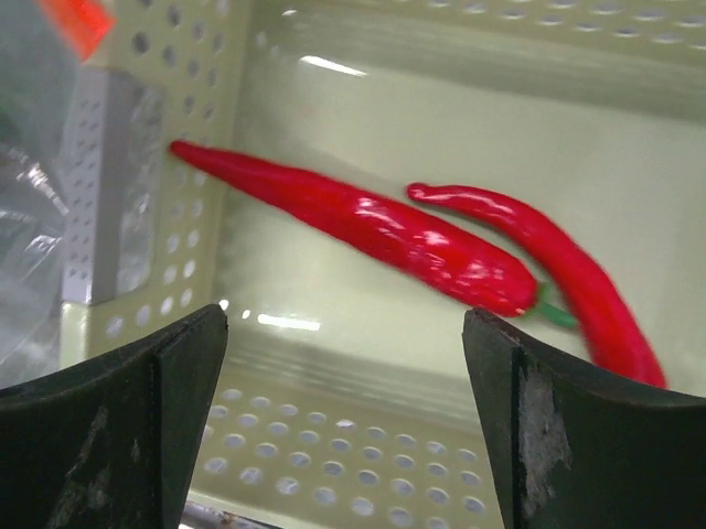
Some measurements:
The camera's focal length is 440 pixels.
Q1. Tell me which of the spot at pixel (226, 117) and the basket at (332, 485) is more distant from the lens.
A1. Comparing the basket at (332, 485) and the spot at pixel (226, 117), the more distant object is the spot at pixel (226, 117).

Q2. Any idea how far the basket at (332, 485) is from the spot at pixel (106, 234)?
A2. A string stretched from the basket at (332, 485) to the spot at pixel (106, 234) would measure 12.9 cm.

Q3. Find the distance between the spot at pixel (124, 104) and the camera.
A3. The estimated depth of the spot at pixel (124, 104) from the camera is 14.4 cm.

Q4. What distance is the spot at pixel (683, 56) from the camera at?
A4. Measured from the camera, the spot at pixel (683, 56) is 17.1 cm away.

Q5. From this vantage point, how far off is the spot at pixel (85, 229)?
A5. The distance between the lens and the spot at pixel (85, 229) is 14.5 cm.

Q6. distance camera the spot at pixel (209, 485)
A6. The distance between the lens and the spot at pixel (209, 485) is 16.7 cm.

